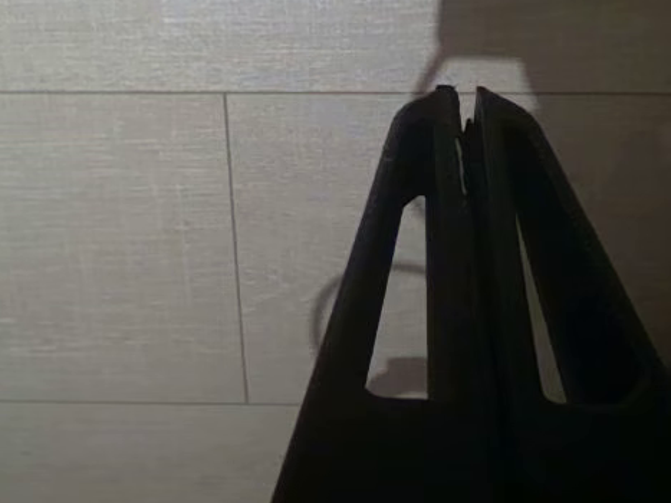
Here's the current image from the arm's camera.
A string stretched from the surface at [615, 135] to the surface at [42, 493] would measure 0.414 meters.
The surface at [336, 59] and the surface at [42, 493] differ in depth, and the closer of them is the surface at [336, 59].
The surface at [411, 30] and the surface at [260, 404] are 0.244 meters apart.
The direct distance between the surface at [227, 144] and the surface at [336, 59] works out to 0.074 meters.
Judging by eye, the surface at [411, 30] is 0.456 meters from the camera.
Relative to the camera, the surface at [227, 144] sits at a depth of 0.491 meters.
